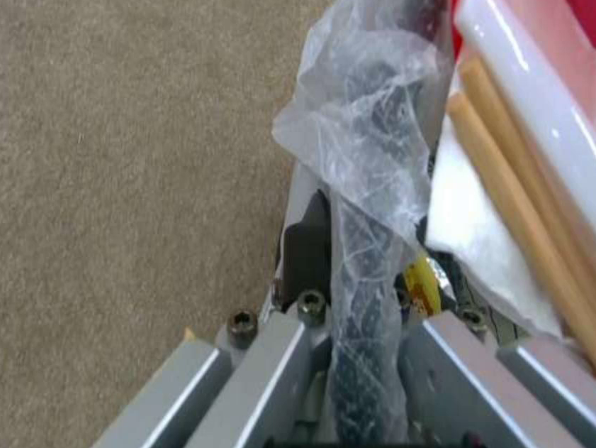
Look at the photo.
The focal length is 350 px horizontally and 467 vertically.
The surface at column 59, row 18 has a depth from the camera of 14.0 inches.
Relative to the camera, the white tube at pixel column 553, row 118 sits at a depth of 3.3 inches.
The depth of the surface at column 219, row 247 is 14.2 inches.
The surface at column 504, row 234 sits 3.8 inches from the camera.
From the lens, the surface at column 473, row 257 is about 3.8 inches away.
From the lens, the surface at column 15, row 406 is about 11.2 inches away.
